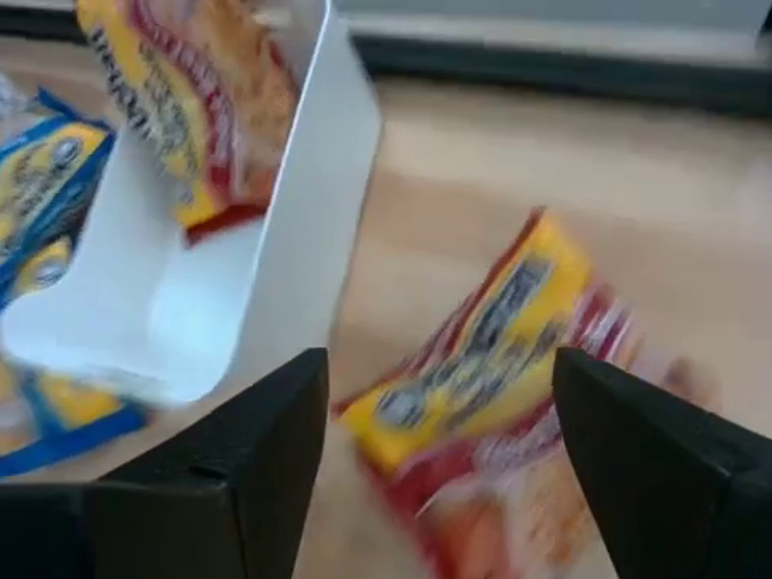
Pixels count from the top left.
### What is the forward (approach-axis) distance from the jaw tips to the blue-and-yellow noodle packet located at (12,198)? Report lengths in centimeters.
Approx. 24.5 centimeters.

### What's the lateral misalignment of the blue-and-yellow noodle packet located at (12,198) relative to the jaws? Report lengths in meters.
Left by 0.268 meters.

